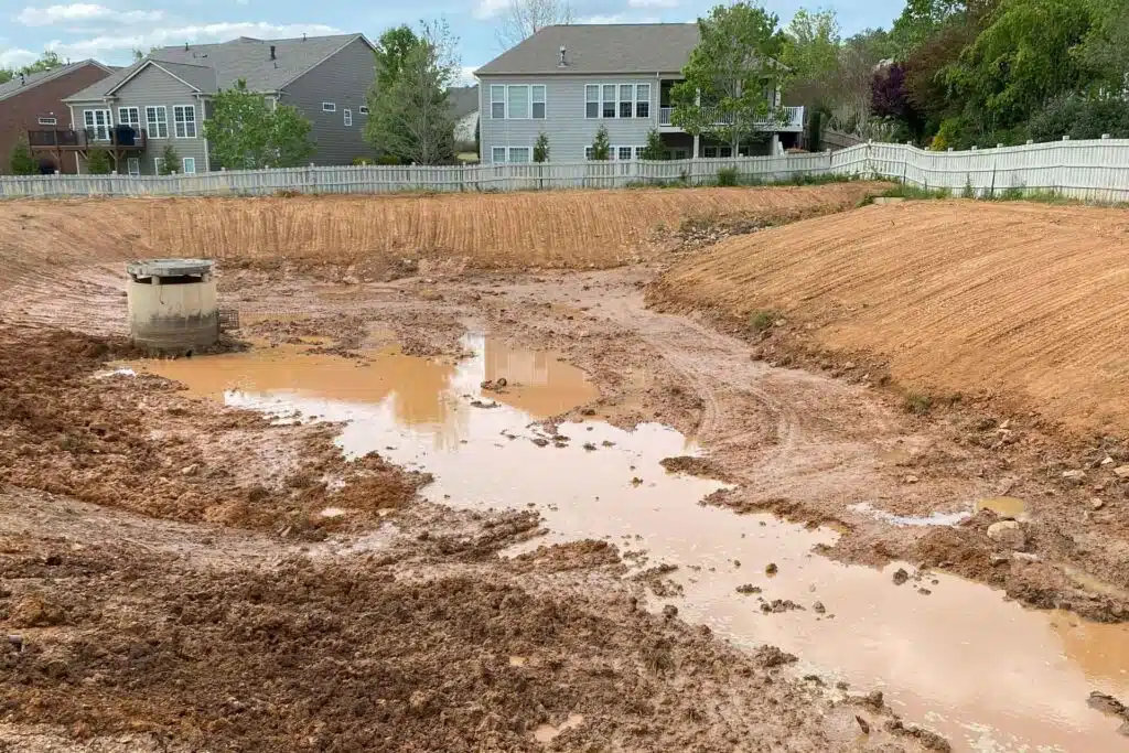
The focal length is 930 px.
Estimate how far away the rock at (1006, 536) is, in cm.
789.5
